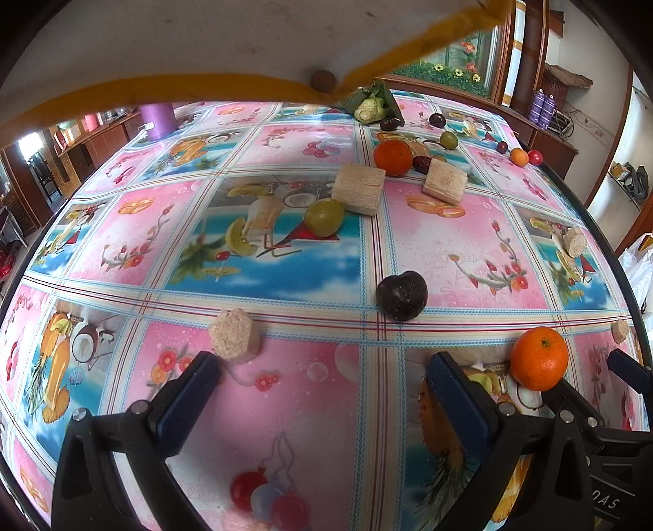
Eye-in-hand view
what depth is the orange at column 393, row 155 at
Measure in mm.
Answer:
It's 189 millimeters away.
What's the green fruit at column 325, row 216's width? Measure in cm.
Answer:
Something like 2.6 centimeters.
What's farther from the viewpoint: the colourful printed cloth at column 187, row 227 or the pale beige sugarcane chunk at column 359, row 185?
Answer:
The colourful printed cloth, I'd say.
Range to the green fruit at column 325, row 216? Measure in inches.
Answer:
5.9 inches or so.
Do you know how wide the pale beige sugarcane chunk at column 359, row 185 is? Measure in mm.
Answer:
roughly 30 millimeters
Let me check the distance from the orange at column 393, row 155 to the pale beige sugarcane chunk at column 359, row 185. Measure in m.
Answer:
Estimated: 0.073 meters.
